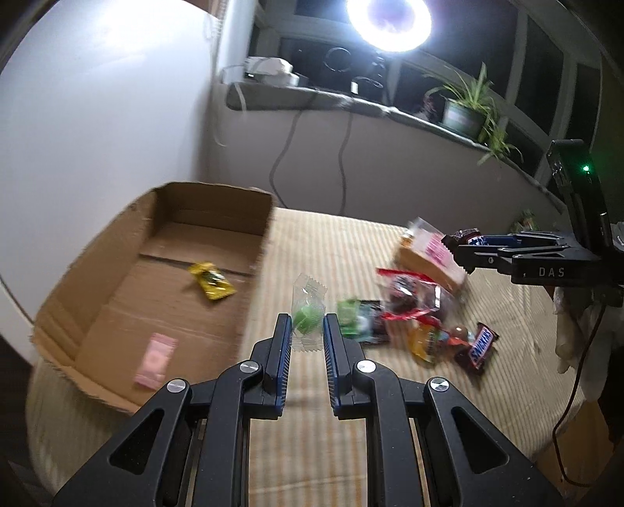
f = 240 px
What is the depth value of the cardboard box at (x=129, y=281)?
0.208 meters

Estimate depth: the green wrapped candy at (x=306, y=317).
0.120 meters

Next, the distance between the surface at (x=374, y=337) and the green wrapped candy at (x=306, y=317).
0.124 meters

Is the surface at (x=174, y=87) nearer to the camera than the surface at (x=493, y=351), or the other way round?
the surface at (x=493, y=351)

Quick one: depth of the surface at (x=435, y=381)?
0.064 meters

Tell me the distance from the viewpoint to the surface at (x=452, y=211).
0.713 meters

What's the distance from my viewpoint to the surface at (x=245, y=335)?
0.200 meters

